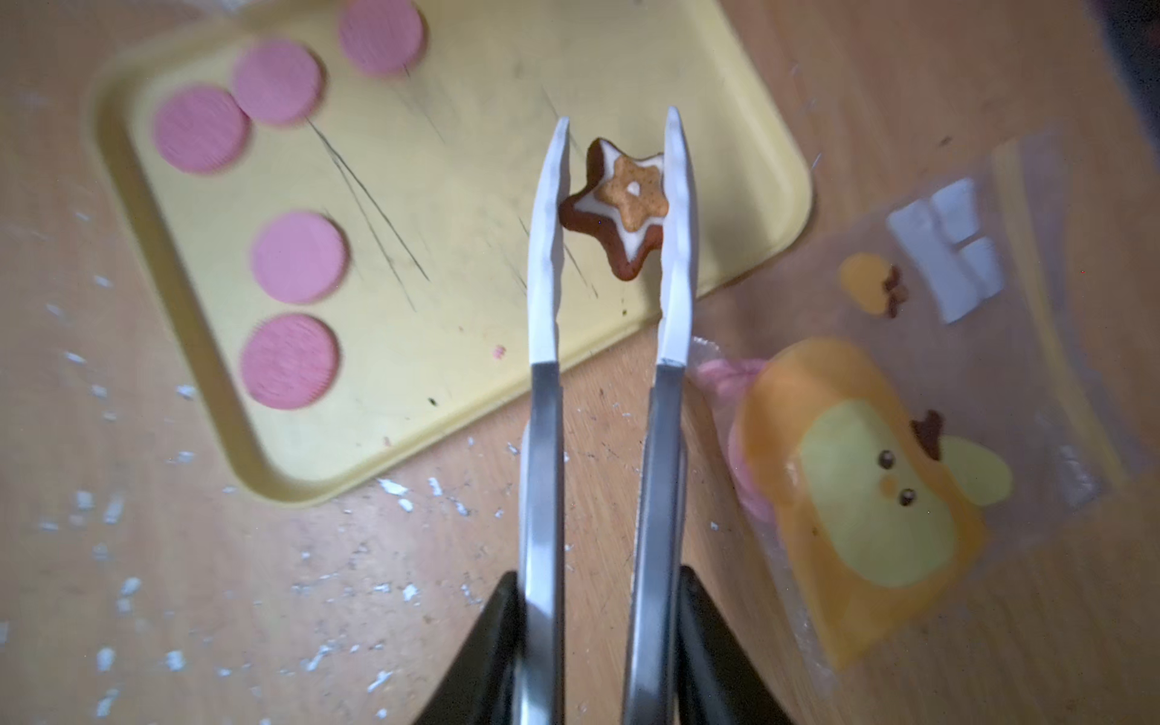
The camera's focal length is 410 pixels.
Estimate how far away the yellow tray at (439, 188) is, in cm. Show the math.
Actual span: about 31.7 cm
Edge pixels: (161, 304), (740, 41)
Apparent span = sqrt((740 - 161)^2 + (304 - 41)^2) = 636 px
Depth = focal length * actual span / apparent span = 410 * 31.7 / 636 = 20.4 cm
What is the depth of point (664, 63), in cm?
22.7
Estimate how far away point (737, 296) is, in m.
0.214
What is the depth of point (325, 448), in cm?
19.2
